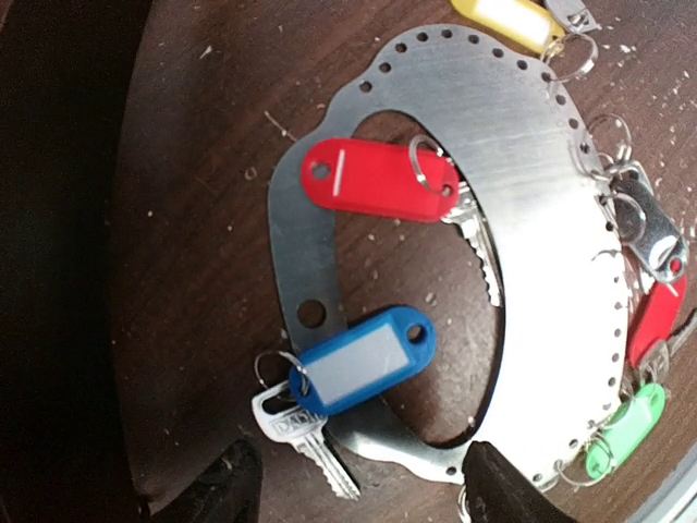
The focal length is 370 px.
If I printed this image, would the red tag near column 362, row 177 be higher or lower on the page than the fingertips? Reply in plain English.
In the image, the red tag near column 362, row 177 appears higher than the fingertips.

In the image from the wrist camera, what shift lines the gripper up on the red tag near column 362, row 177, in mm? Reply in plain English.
Shift it 1 millimeter to the left and 67 millimeters up.

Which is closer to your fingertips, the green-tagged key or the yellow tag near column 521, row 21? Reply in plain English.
That's the green-tagged key.

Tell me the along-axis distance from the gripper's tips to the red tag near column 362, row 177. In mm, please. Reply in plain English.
Around 46 millimeters to go.

